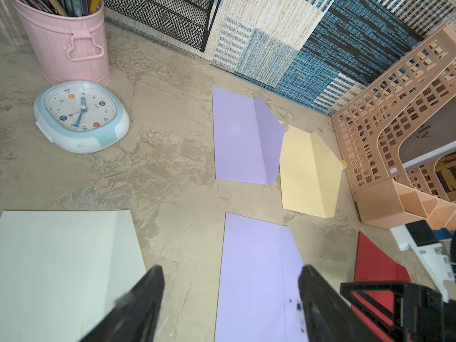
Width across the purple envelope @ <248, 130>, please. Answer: 147 millimeters
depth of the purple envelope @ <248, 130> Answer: 428 millimeters
